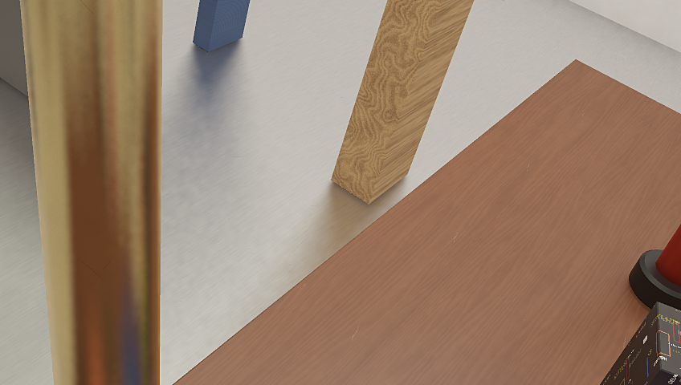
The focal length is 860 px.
By what amount is point <636, 20> deeper than point <165, 175>, in feet?
Answer: 4.5 feet
Can you tell how far point <651, 279> is from the camera, in feet?
Answer: 3.1 feet
Depth of point <204, 10> from the viewer, in feet?
Answer: 7.7 feet
how far is point <150, 232> from point <651, 279> in real life
I need it in feet.
Answer: 2.3 feet
What depth would a depth sensor at the camera report for point <289, 37>, in feet?
Answer: 8.5 feet
